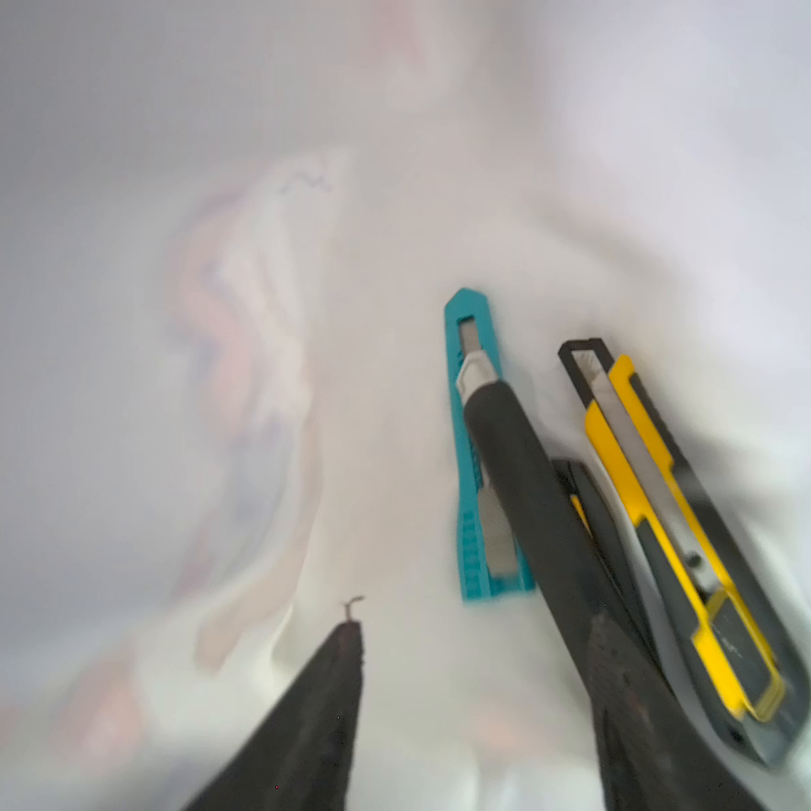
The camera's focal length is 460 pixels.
(1) After a horizontal flip of the picture, would the teal knife at column 469, row 561 sit further to the left or right than the yellow knife at column 655, row 505?
Solution: Right
(2) If a pan meant to centre the yellow knife at column 655, row 505 went the wrong way, which edge of the view would the yellow knife at column 655, row 505 drift toward, right or left?
Solution: Right
